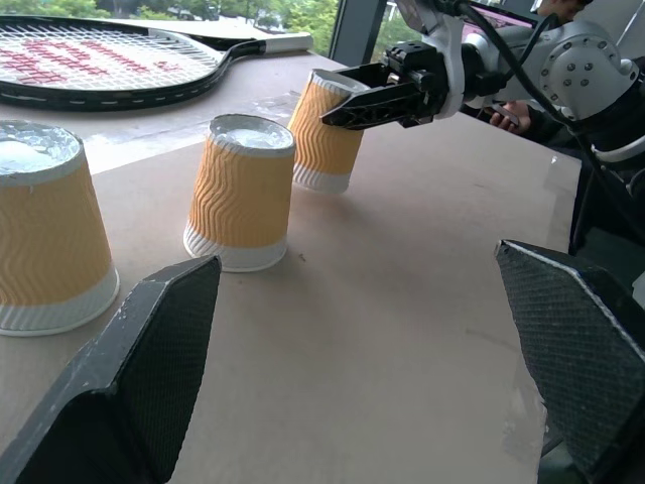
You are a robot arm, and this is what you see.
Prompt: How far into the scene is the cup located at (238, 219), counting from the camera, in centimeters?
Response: Depth: 24.4 centimeters.

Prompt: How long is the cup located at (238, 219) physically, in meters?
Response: Maybe 0.099 meters.

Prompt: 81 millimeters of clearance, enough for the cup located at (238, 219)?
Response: Yep

